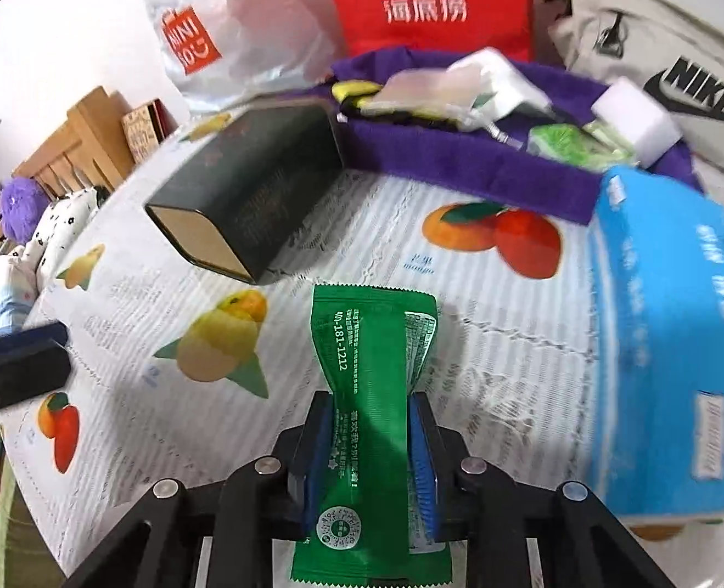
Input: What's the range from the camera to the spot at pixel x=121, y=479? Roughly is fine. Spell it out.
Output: one hundred thirty-six millimetres
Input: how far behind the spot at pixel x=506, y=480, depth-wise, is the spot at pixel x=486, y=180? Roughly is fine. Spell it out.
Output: one hundred twenty-five millimetres
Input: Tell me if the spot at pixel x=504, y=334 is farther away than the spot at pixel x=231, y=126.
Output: no
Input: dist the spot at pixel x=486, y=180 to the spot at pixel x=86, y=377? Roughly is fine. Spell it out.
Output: three hundred twelve millimetres
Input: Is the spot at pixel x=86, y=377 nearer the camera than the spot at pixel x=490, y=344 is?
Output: no
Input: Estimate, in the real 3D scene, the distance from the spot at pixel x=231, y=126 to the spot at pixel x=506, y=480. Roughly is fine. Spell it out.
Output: two hundred fifty-one millimetres
